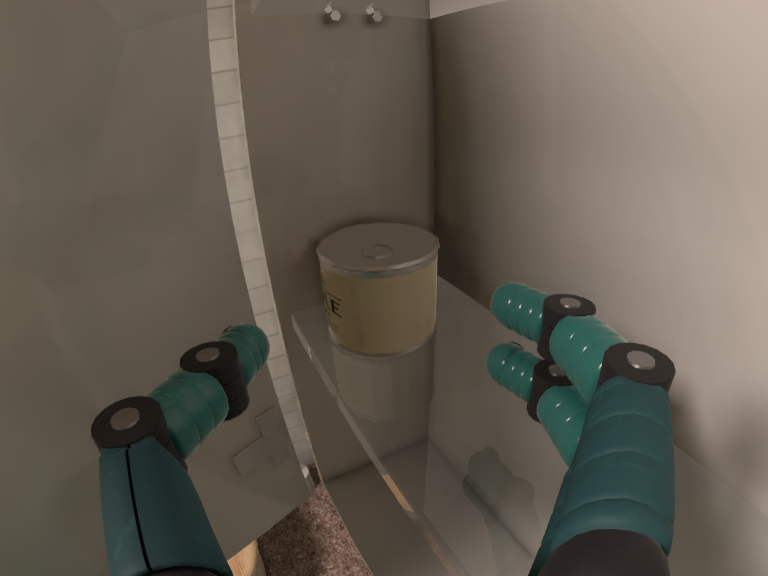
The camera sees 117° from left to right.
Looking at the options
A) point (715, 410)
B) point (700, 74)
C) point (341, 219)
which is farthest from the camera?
point (341, 219)

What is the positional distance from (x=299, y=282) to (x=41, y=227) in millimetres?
147

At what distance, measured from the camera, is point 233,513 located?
237mm

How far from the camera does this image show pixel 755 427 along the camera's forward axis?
0.083m

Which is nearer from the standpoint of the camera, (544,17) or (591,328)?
(591,328)

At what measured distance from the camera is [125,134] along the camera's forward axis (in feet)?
0.416

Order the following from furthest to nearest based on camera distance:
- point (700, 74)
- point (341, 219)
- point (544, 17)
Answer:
point (341, 219) > point (544, 17) > point (700, 74)

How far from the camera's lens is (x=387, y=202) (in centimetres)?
22.8

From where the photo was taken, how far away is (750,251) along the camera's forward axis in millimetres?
81

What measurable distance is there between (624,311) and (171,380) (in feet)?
0.541

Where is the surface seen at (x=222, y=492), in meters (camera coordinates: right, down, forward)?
(-0.115, 0.145, 0.224)

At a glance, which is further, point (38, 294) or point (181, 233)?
point (181, 233)

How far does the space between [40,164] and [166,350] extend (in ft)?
0.366

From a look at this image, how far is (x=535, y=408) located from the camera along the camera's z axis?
109mm

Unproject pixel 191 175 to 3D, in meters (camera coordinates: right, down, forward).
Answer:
(-0.092, -0.054, 0.159)

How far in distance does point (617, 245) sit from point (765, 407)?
89mm

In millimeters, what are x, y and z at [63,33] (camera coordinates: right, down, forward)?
(-129, -102, 87)

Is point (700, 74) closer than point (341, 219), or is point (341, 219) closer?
point (700, 74)

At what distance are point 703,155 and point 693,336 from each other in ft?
0.215

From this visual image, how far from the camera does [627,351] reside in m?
0.072

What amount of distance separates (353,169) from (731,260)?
18.9 centimetres

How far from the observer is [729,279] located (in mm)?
90

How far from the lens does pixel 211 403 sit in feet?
0.295
